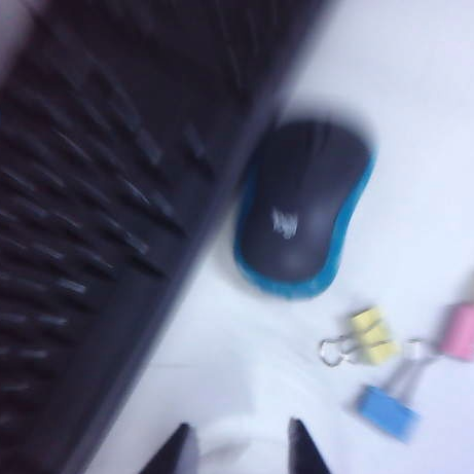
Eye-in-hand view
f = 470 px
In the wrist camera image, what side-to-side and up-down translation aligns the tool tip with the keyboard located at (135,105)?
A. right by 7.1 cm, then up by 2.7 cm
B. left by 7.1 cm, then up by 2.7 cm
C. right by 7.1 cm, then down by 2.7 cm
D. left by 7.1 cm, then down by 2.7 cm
B
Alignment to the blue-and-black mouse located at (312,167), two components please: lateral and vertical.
right by 1.8 cm, then up by 0.7 cm
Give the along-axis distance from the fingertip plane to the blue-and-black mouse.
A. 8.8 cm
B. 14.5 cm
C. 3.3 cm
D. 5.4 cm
B
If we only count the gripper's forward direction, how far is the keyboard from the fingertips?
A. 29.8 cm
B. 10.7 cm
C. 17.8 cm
C
